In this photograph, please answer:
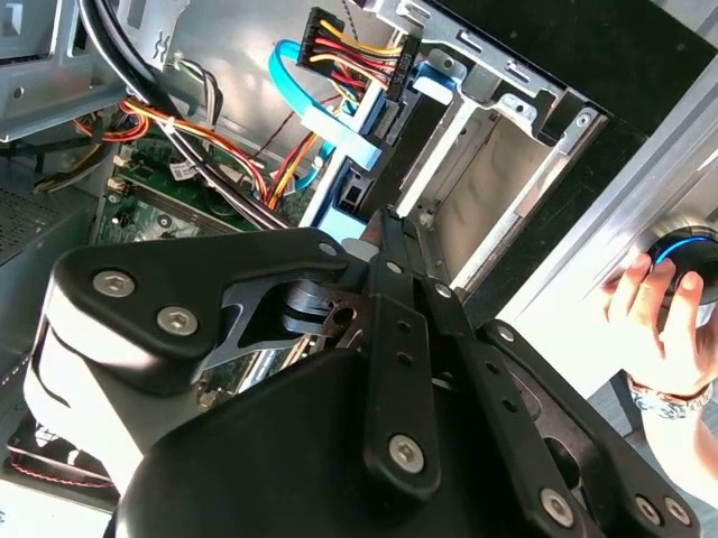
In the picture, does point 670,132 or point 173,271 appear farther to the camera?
point 670,132

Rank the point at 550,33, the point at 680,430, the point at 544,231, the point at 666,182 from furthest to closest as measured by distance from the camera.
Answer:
the point at 680,430, the point at 666,182, the point at 544,231, the point at 550,33

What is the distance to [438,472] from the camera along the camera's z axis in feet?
0.21

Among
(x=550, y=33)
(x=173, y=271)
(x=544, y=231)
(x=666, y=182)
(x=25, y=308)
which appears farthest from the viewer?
(x=666, y=182)

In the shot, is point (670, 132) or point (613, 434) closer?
point (613, 434)

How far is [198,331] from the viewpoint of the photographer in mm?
74

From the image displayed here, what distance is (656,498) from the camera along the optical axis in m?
0.08

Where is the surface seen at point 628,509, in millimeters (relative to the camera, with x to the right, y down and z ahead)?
(49, 44, 79)

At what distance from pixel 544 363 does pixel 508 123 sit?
22.2cm

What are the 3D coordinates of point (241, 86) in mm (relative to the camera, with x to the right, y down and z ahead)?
(-88, -136, 334)

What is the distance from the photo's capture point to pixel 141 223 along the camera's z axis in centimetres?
37.6

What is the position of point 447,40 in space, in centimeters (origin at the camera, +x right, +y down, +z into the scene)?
(3.3, -8.4, 16.3)

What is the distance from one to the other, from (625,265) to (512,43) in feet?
1.03

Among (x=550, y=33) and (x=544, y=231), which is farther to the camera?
(x=544, y=231)

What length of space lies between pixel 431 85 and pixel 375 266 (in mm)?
94

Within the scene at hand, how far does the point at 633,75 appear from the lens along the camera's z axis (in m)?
0.16

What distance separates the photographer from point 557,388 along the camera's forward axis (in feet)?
0.34

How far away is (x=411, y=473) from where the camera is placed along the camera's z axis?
6.2cm

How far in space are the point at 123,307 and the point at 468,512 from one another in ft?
0.21

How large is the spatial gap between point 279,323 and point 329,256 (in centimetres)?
2.1

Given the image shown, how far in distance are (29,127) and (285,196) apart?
146 mm

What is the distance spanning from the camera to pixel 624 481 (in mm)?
84

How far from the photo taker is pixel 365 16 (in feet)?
1.01
